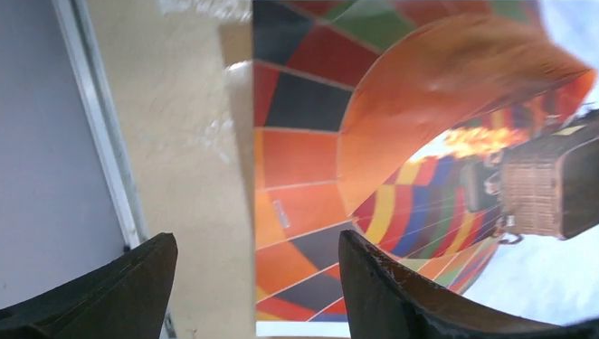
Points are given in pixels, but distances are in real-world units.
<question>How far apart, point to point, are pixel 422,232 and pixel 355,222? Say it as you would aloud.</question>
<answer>six centimetres</answer>
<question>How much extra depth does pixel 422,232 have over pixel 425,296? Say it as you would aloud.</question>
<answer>twenty-three centimetres</answer>
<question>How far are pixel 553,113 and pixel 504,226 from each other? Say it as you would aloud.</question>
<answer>nine centimetres</answer>
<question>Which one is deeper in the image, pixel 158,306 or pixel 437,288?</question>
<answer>pixel 158,306</answer>
